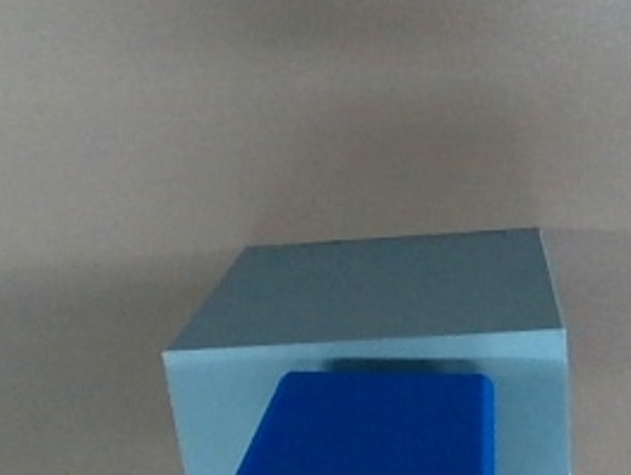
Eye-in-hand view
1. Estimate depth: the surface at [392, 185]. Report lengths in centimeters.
Somewhere near 27.4 cm.
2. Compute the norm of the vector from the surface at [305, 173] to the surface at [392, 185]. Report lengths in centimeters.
Around 2.6 cm.
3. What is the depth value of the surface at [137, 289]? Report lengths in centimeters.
Around 29.7 cm.
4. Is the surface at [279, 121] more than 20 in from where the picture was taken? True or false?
False
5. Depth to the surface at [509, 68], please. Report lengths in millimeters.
Looks like 259 mm.
